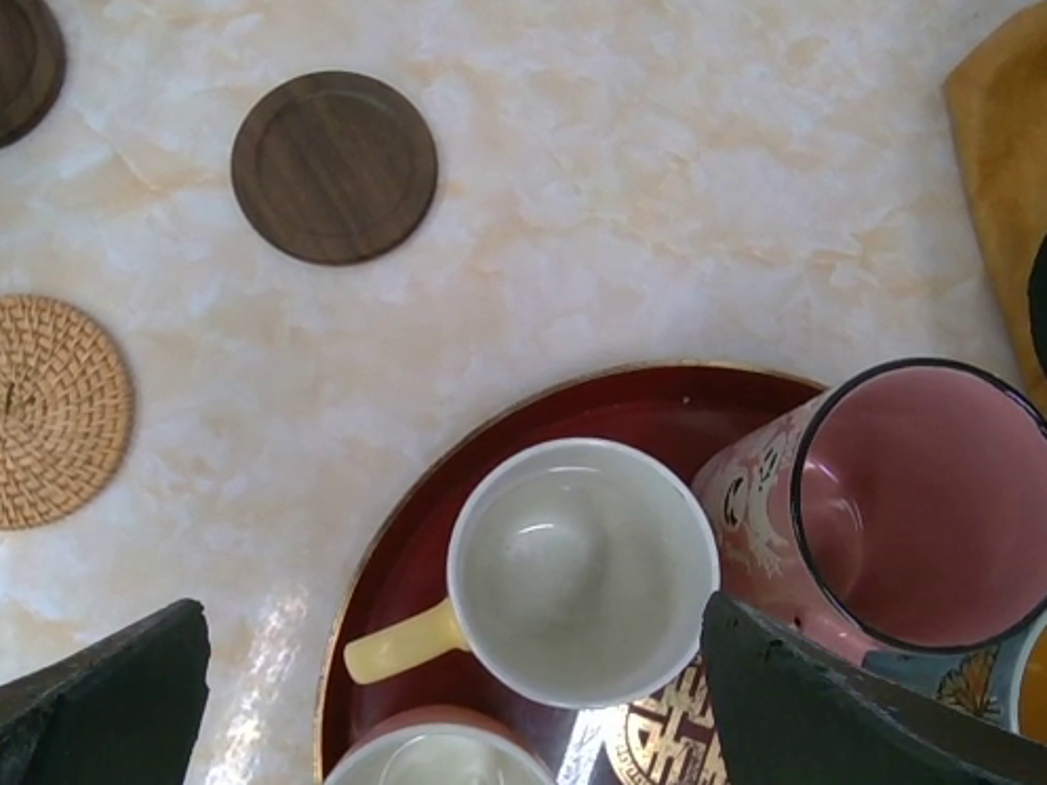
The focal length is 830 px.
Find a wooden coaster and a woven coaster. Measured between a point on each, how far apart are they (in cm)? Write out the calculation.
Wooden coaster: pixel (336, 152), depth: about 36.2 cm
Woven coaster: pixel (11, 398), depth: about 34.2 cm
Offset in the image plane: about 17.3 cm
Depth offset = 36.2 - 34.2 = 2.0 cm
Total distance = sqrt(offset in the image plane^2 + depth offset^2) = sqrt(17.3^2 + 2.0^2) = 17.4 cm
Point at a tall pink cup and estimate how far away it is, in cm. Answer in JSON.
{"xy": [896, 514], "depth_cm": 32.3}
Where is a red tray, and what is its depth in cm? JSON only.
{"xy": [639, 771], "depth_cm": 33.8}
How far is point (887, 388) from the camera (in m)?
0.253
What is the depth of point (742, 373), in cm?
34.0
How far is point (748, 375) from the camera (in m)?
0.340
